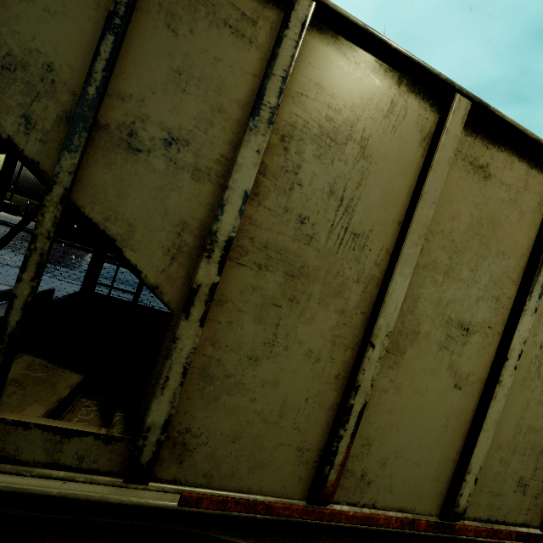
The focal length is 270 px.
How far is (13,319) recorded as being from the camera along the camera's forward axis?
1.30 meters

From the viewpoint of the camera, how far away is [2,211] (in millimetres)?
24016

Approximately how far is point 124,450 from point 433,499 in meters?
2.25

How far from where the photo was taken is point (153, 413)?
57.3 inches

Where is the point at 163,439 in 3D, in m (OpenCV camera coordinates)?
(-0.59, 0.91, 1.48)

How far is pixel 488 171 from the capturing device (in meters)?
1.93

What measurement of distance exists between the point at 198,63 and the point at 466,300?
230 centimetres

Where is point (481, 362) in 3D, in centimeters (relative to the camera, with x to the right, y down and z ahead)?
(160, 69, 206)

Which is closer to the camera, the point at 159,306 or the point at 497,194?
the point at 497,194

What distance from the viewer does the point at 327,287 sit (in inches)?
67.6

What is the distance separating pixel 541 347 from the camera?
2.20 metres

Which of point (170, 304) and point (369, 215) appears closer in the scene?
point (170, 304)

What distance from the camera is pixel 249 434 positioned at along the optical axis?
168cm

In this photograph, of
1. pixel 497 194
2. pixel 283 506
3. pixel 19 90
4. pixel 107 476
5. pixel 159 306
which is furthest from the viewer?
pixel 159 306

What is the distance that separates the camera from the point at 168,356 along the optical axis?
1448mm

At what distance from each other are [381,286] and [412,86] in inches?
51.1

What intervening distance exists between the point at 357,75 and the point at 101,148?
152 cm

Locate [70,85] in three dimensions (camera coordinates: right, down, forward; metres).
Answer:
(-0.97, -0.90, 1.31)

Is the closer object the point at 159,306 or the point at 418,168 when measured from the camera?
the point at 418,168

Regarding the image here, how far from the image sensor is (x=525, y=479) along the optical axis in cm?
228

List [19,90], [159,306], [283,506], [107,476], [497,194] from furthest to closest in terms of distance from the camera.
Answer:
[159,306]
[497,194]
[283,506]
[107,476]
[19,90]

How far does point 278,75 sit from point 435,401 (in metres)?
2.39

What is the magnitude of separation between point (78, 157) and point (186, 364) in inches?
45.9
